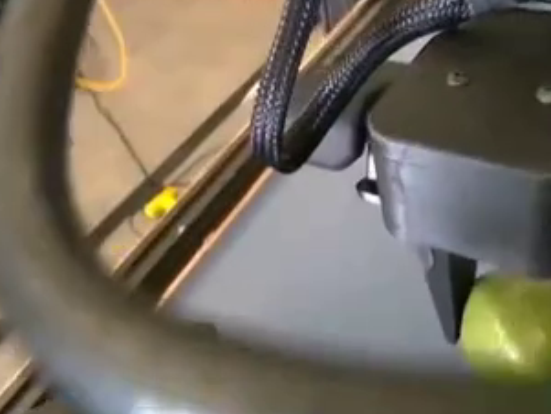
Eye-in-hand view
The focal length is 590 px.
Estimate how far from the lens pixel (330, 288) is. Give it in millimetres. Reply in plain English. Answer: From the lens, pixel (330, 288) is about 307 mm away.
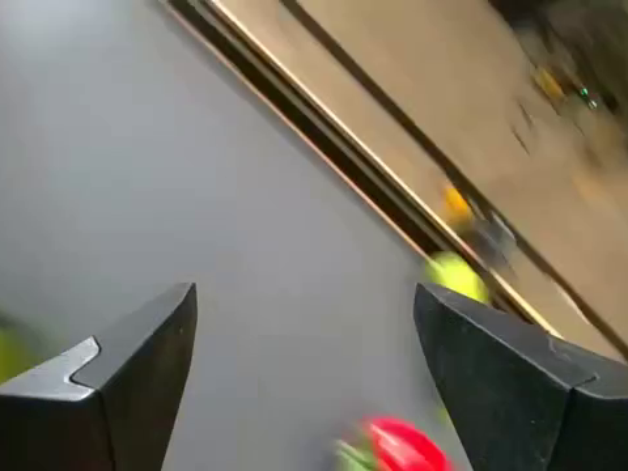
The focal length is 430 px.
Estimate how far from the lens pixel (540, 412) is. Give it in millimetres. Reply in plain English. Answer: From the lens, pixel (540, 412) is about 67 mm away.
